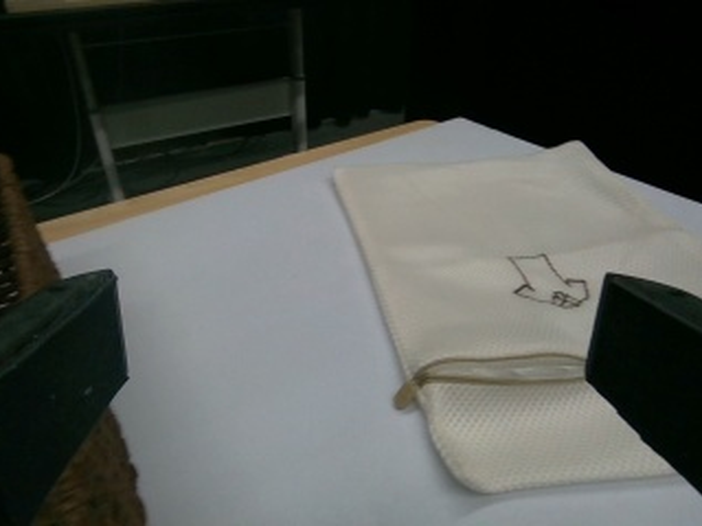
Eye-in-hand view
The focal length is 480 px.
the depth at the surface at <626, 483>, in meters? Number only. 0.267
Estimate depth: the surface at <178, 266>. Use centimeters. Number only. 39.9
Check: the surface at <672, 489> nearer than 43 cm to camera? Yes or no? Yes
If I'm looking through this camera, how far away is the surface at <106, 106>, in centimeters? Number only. 146.7
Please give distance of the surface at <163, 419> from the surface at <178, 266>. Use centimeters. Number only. 15.5
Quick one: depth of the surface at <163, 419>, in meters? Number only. 0.280
